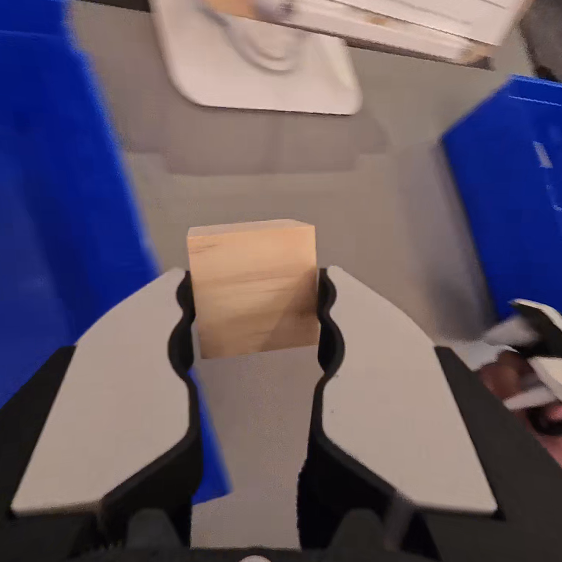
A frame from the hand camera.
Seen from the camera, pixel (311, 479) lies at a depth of eight centimetres.
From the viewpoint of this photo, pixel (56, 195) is twenty-eight centimetres away.
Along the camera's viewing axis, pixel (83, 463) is six centimetres out.
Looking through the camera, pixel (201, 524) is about twenty-eight centimetres away.
